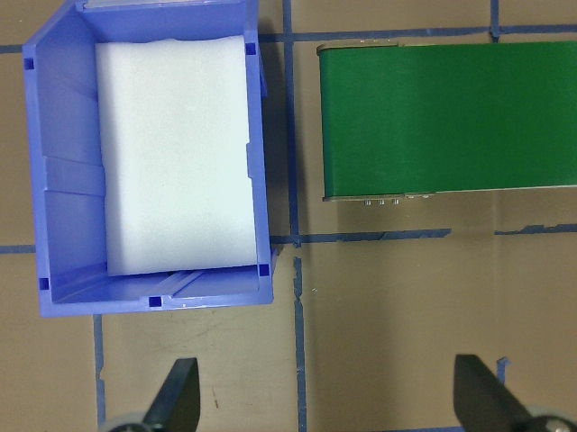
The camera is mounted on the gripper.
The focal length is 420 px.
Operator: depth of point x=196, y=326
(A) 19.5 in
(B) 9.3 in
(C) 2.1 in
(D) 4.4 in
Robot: A
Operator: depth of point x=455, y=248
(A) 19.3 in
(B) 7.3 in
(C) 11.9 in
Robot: A
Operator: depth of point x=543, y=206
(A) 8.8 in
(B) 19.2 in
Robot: B
